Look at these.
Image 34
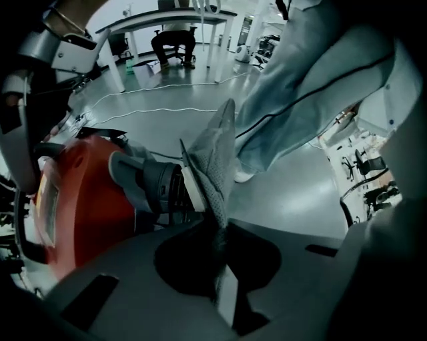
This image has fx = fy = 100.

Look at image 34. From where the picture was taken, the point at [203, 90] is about 857 mm away.
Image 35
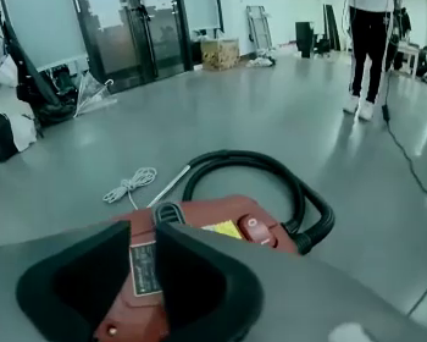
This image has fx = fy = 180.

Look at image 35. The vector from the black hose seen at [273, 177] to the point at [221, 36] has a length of 3003 mm.
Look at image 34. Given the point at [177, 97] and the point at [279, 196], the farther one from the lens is the point at [177, 97].
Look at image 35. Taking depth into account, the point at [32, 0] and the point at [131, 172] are 2623 mm apart.
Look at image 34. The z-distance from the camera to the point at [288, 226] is 477 mm.
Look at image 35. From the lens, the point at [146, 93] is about 2209 mm away.
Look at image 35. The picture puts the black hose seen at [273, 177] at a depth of 950 mm.
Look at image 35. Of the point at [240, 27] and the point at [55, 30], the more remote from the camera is the point at [240, 27].
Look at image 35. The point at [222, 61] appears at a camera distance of 2866 mm.
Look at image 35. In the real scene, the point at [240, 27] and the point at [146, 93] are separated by 2391 mm, point to point.
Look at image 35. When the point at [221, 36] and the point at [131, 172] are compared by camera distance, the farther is the point at [221, 36].
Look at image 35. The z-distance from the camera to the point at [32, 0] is 891 mm.
